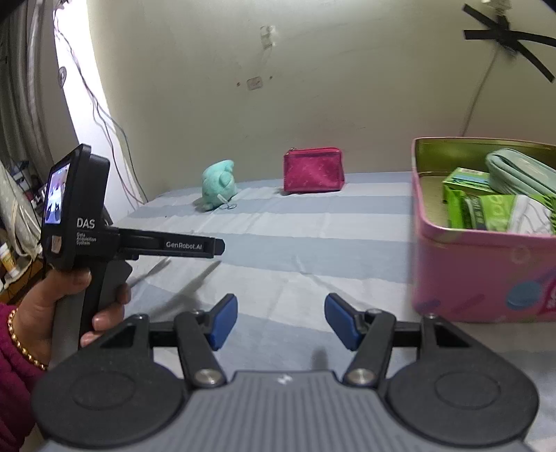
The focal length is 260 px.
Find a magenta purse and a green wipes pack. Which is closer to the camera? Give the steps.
Magenta purse: pixel (309, 170), depth ≈ 41.8 cm
Green wipes pack: pixel (500, 214), depth ≈ 15.7 cm
Depths: 15.7 < 41.8
Closer to the camera: green wipes pack
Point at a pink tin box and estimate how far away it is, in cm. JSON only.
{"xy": [468, 275], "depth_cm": 12.6}
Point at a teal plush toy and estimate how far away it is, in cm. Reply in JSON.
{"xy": [219, 182], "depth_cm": 45.2}
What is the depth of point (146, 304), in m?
0.262
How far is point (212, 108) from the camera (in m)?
0.529
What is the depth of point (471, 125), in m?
0.333
